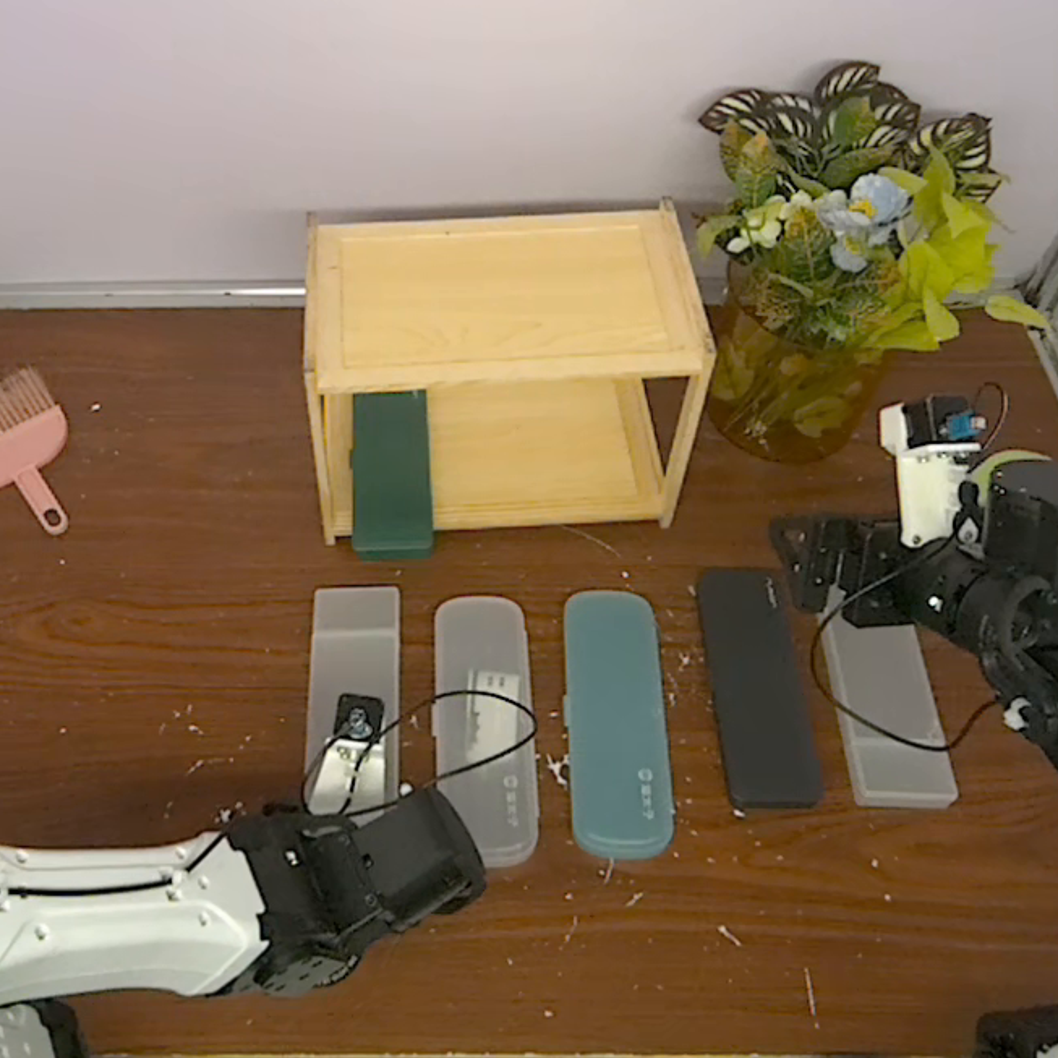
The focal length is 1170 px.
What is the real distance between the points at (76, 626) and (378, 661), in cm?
26.4
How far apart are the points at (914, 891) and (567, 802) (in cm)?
25.5
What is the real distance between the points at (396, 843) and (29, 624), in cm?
46.0
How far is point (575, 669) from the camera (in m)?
0.956
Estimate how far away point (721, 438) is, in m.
1.114
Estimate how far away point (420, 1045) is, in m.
0.784
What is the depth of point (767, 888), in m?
0.848
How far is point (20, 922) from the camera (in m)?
0.483
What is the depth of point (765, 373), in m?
1.108
